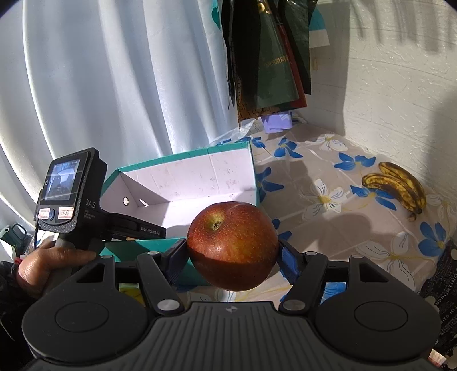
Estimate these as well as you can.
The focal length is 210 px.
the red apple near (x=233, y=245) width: 51 mm
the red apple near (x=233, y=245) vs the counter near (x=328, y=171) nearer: the red apple
